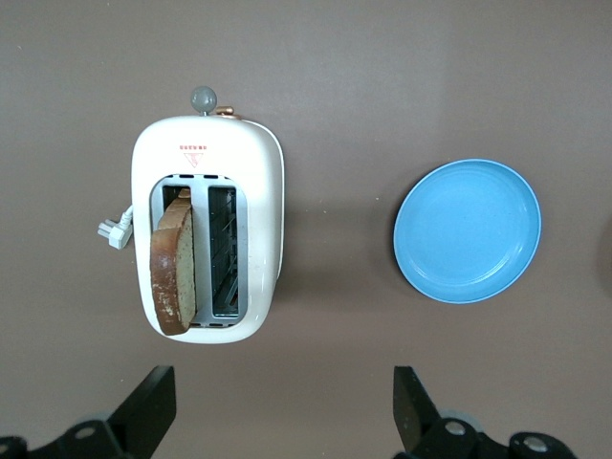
If I want the fingers aimed exactly at the bread slice, how do I shift them without going forward?

9.4 centimeters left and 1.2 centimeters up

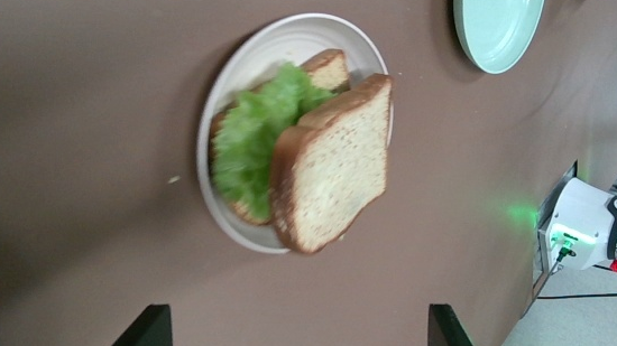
If I want the fingers aimed exactly at the bread slice at (329, 166), how do I shift them without going forward?

1.0 centimeters right and 3.6 centimeters up

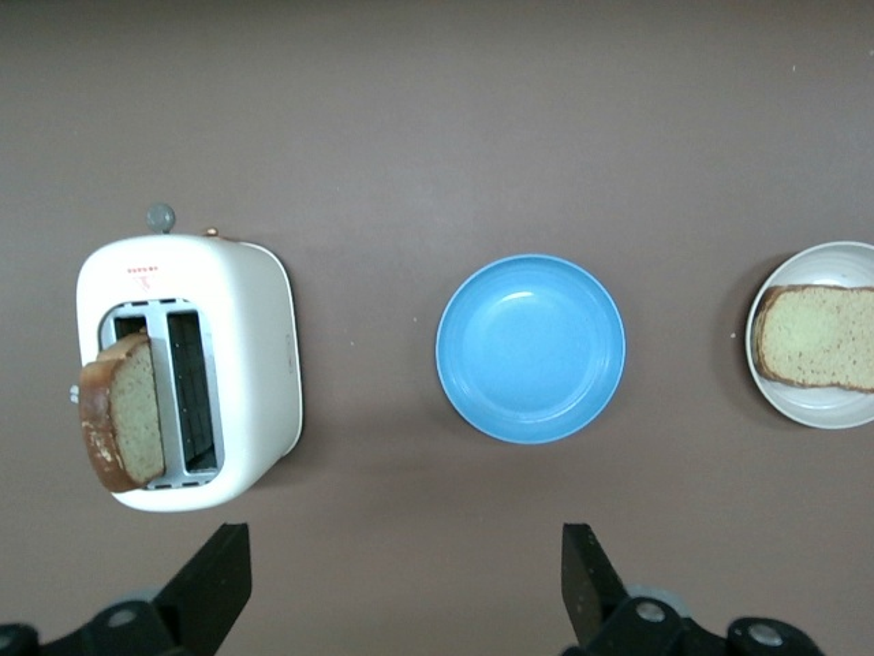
If I want the fingers aimed exactly at the plate at (529, 334), how do I shift them without going forward?

10.4 centimeters right and 2.6 centimeters up

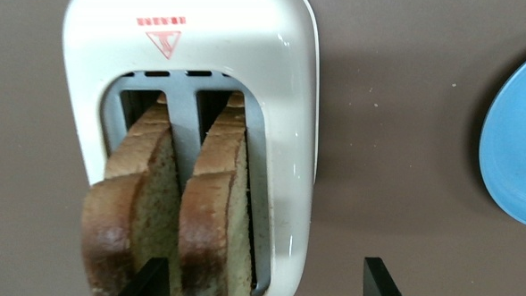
If I want the fingers aimed exactly at the bread at (129, 218), how do I shift them without going forward?

5.3 centimeters left and 3.1 centimeters up

